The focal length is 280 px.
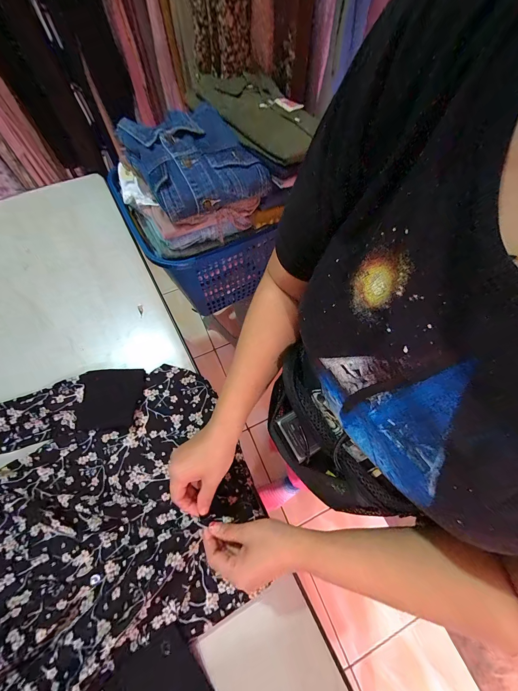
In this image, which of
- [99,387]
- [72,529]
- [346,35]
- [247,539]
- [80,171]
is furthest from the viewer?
[80,171]

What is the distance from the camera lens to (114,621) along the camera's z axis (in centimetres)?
34.4

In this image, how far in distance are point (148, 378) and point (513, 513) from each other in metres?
0.480

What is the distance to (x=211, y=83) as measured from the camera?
76.7 centimetres

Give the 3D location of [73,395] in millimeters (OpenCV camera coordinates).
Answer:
(-317, 85, 476)

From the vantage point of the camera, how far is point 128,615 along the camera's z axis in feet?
1.078

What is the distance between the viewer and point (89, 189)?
683mm

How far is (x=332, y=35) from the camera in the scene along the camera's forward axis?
705 millimetres

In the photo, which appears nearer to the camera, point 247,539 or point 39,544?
point 247,539

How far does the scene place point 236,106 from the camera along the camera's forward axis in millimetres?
627

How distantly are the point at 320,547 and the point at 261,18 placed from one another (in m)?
1.066

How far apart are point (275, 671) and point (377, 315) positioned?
46.4 centimetres

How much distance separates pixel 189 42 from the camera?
1157mm

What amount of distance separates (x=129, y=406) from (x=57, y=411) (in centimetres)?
11.8

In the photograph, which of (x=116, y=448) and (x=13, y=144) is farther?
(x=13, y=144)

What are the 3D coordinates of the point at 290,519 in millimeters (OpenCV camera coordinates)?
(117, 639, 1023)

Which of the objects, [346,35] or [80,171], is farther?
[80,171]

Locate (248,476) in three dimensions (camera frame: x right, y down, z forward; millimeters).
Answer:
(-16, 206, 439)

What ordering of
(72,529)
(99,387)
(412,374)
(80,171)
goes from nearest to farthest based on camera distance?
1. (412,374)
2. (72,529)
3. (99,387)
4. (80,171)

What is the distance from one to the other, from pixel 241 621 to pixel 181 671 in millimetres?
85

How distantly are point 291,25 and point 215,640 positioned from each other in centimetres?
116.5

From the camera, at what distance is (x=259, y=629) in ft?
1.202

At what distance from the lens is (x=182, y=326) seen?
4.282ft
